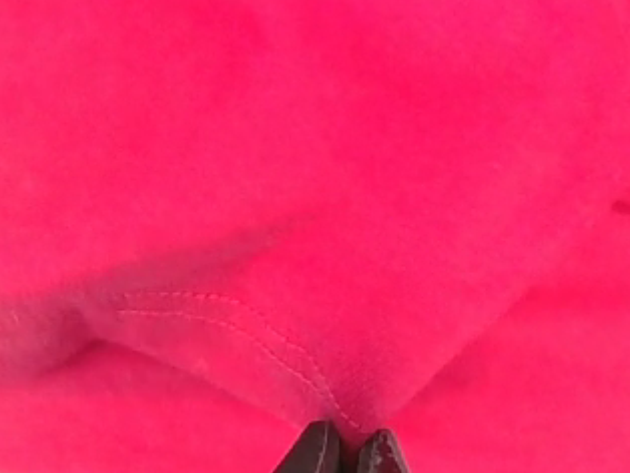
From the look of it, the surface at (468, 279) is 16 centimetres from the camera.
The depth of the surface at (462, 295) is 16 centimetres.
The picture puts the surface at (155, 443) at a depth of 18 centimetres.
